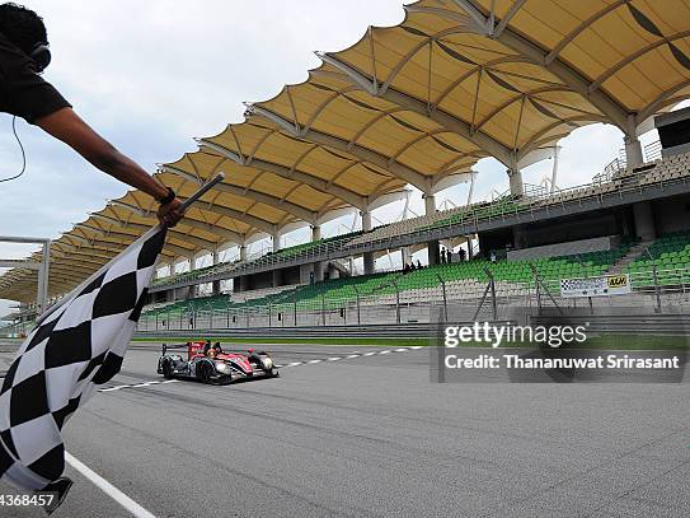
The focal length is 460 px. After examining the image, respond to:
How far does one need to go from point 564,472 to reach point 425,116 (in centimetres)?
2580

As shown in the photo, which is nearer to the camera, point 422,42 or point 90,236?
point 422,42

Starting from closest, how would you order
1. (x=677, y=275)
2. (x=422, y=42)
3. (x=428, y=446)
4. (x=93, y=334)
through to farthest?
(x=93, y=334), (x=428, y=446), (x=677, y=275), (x=422, y=42)

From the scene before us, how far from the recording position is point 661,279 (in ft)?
48.8

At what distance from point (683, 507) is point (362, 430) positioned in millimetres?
2760

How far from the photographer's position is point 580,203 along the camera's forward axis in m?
23.5

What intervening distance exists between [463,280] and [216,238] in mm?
42240

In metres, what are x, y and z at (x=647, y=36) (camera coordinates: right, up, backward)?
(13.53, 9.95, -20.36)

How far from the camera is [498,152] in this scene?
1187 inches

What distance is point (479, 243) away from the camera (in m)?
33.6

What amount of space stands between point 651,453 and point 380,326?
16698mm

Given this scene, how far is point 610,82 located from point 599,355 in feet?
64.3

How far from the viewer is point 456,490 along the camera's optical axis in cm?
298

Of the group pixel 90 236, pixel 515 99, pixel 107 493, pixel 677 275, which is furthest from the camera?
pixel 90 236

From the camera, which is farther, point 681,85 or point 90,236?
point 90,236

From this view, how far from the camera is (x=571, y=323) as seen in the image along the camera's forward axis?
13983 millimetres

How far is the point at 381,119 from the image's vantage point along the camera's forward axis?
2959cm

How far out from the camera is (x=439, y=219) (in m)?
33.6

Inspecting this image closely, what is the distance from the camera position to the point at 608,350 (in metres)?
10.1

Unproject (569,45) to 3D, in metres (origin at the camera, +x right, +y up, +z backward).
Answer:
(10.32, 9.79, -20.99)

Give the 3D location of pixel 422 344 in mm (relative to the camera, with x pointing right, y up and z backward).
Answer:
(2612, -2862, -15558)

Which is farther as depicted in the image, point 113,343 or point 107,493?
point 107,493

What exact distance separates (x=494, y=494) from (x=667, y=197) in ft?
83.7
